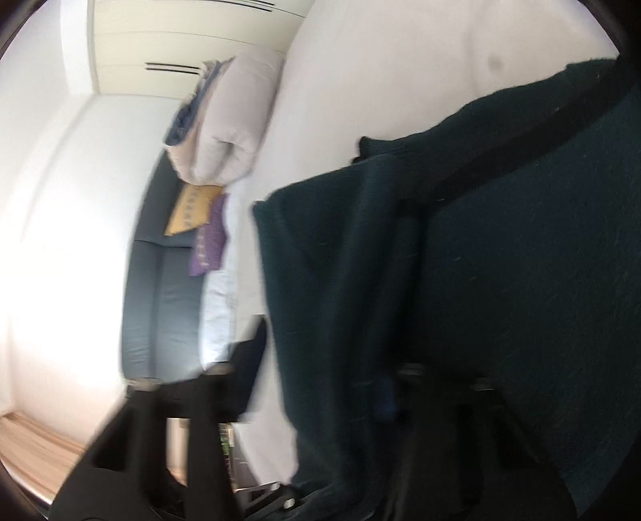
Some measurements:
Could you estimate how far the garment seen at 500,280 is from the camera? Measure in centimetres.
7.0 centimeters.
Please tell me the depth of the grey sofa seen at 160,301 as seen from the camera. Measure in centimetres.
124.8 centimeters.
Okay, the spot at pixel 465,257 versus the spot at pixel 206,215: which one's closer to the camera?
The spot at pixel 465,257.
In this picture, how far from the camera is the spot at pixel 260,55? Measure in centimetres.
74.3 centimeters.
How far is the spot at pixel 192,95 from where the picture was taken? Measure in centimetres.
76.2 centimeters.
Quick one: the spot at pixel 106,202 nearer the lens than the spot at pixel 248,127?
No.
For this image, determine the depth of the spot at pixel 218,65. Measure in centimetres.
75.5 centimeters.
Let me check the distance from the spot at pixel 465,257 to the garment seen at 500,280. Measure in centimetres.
1.8 centimeters.
